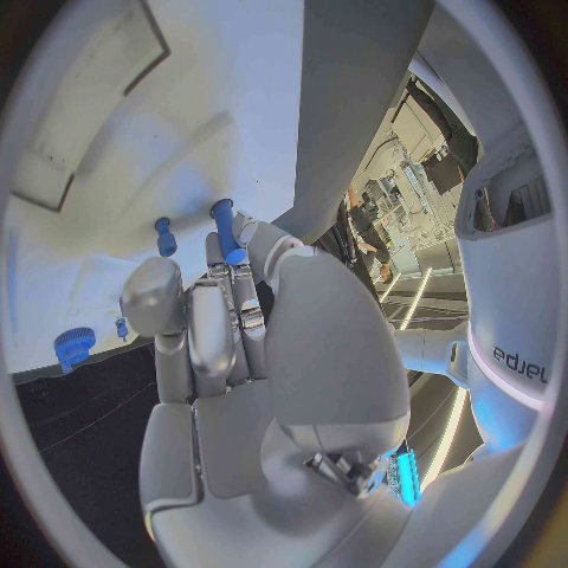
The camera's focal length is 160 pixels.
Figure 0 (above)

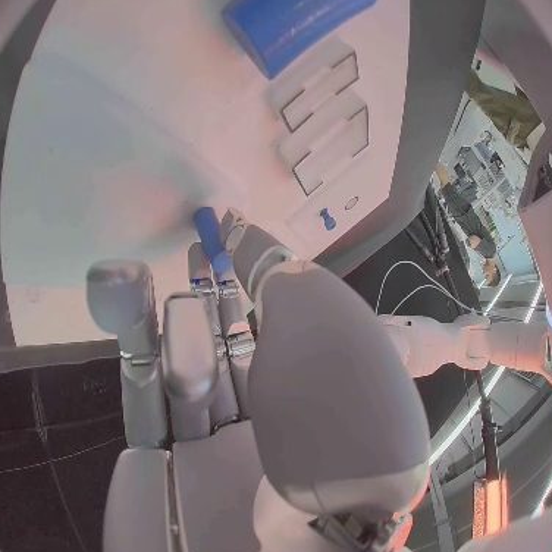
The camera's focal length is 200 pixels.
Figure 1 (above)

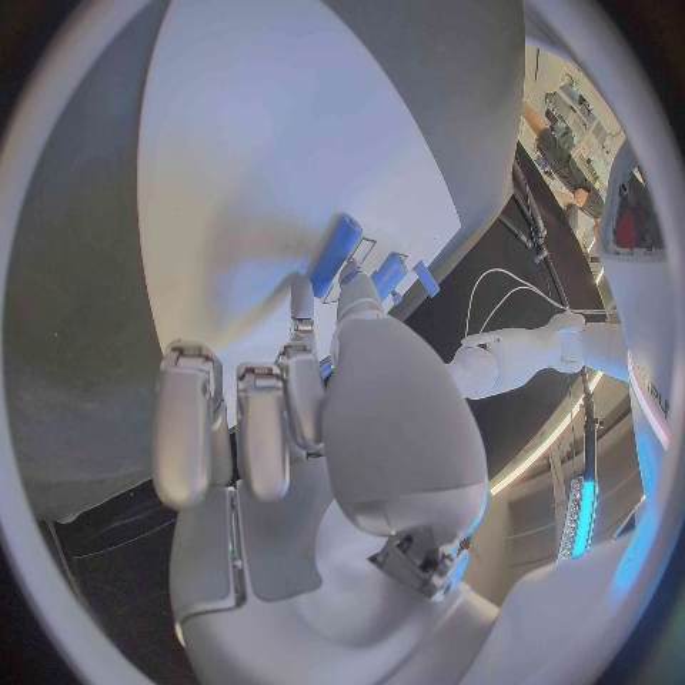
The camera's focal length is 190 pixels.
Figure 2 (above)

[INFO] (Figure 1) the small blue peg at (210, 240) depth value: 13.0 centimetres
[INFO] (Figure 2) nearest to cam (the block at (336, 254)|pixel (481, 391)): the block at (336, 254)
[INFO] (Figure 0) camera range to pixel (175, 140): 6.0 centimetres
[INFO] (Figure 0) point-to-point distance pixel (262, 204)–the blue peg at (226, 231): 7.2 centimetres
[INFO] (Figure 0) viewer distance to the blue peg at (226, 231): 11.8 centimetres
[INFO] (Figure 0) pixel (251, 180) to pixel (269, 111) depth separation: 4.8 centimetres
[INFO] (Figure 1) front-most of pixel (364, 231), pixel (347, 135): pixel (347, 135)
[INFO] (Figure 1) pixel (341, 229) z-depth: 32.3 centimetres
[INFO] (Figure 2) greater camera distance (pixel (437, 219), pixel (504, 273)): pixel (504, 273)
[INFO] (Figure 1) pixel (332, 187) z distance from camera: 20.5 centimetres
